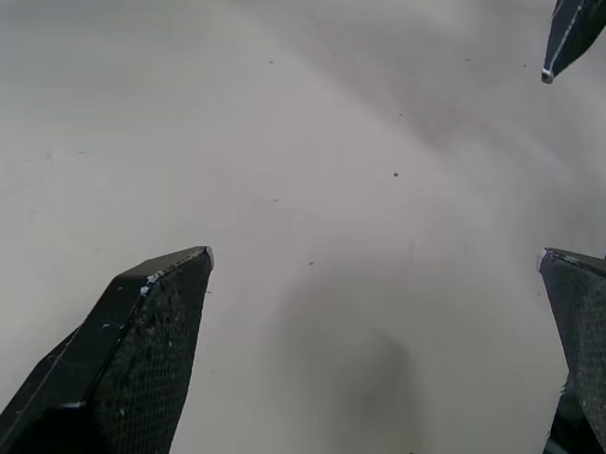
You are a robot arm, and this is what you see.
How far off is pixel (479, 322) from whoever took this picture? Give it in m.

0.135m.

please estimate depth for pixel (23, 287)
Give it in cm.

It's roughly 10.5cm from the lens.

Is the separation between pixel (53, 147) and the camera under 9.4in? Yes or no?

Yes.

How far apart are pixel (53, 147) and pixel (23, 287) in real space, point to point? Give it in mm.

~39mm

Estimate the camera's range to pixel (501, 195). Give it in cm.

Its depth is about 16.6cm.

